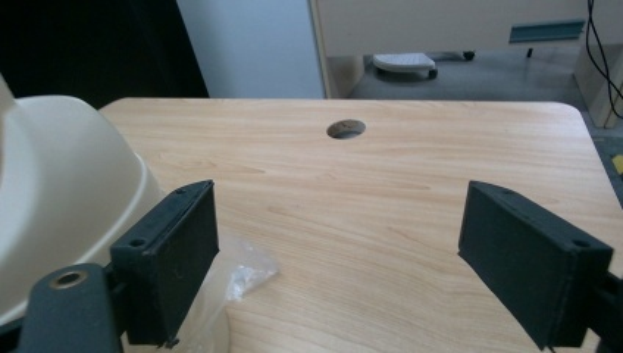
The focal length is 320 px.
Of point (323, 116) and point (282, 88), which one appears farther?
point (282, 88)

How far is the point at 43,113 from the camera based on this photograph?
10.8cm

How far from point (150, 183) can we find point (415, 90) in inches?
71.24

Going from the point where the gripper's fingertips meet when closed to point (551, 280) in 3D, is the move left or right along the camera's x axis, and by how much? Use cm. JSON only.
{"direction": "right", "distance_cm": 4.1}

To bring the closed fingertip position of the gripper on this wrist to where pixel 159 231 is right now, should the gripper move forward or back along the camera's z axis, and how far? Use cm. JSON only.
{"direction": "back", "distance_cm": 4.2}

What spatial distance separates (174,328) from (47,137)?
0.262 ft

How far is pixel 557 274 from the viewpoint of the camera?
0.06 m

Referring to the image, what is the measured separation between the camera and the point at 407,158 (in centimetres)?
33.3

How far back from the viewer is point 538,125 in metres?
0.33

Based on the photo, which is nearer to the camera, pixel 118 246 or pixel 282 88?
pixel 118 246

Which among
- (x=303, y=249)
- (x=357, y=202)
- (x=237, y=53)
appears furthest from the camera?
(x=237, y=53)

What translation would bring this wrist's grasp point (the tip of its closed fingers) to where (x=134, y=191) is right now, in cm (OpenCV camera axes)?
(-8.1, 0.0, 1.8)

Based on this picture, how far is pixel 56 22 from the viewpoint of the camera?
1.28m

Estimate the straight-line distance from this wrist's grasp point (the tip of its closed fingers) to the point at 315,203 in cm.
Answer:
19.2

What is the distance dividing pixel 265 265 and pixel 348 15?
1.40 meters

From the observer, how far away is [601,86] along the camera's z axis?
121.2cm

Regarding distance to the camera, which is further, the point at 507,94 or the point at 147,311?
the point at 507,94

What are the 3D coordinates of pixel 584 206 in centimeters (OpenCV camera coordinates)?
(20.9, 2.3, 24.2)

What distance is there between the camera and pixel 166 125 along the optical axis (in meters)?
0.53

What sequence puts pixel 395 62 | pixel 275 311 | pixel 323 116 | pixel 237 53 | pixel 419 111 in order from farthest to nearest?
pixel 395 62 > pixel 237 53 > pixel 323 116 > pixel 419 111 > pixel 275 311

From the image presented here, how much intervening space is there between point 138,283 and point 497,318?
0.20 m

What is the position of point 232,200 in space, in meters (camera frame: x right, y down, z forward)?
(-0.080, 0.025, 0.329)

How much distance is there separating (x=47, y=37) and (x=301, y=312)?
5.288ft

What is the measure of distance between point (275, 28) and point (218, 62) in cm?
44.9

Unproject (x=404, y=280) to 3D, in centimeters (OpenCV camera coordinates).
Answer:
(6.5, 7.2, 22.2)

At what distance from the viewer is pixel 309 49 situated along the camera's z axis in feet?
5.08

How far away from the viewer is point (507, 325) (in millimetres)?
187
